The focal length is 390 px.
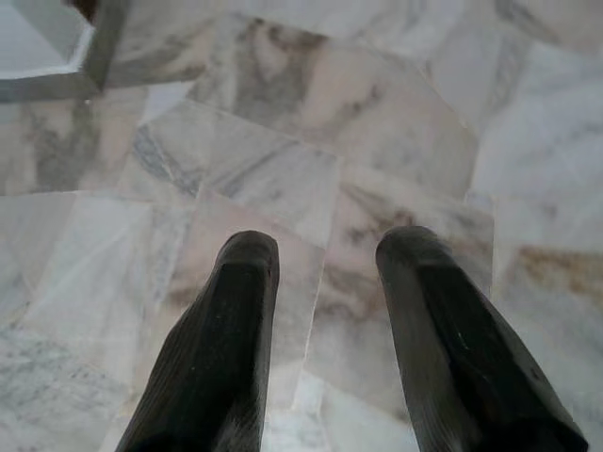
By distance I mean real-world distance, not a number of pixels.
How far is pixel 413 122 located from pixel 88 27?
0.869 metres

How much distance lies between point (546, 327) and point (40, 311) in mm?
997

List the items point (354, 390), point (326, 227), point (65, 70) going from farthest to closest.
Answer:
1. point (65, 70)
2. point (326, 227)
3. point (354, 390)

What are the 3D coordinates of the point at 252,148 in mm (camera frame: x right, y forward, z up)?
(-123, 877, 183)

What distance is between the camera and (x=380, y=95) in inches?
34.74

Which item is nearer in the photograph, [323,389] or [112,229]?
[323,389]

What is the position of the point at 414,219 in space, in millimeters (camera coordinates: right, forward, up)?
(217, 764, 16)

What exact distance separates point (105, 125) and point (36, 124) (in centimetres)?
21.6

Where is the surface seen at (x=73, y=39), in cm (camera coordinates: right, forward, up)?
(-58.7, 95.4, 47.8)

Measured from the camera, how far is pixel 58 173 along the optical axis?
0.938 meters

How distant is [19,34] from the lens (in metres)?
0.868

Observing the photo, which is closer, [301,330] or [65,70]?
[301,330]

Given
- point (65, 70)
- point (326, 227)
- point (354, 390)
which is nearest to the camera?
point (354, 390)

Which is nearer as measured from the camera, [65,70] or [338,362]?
[338,362]

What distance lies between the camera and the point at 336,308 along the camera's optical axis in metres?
0.718

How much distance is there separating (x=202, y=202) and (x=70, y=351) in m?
0.399

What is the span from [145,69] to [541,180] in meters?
1.006

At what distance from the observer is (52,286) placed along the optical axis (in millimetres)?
831

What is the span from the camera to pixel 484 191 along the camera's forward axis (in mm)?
769

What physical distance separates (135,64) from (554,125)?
105.4 centimetres

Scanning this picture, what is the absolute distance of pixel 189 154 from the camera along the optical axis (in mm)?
895

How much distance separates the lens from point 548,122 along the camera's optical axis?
81.1cm

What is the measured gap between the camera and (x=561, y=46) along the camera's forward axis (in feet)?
2.824
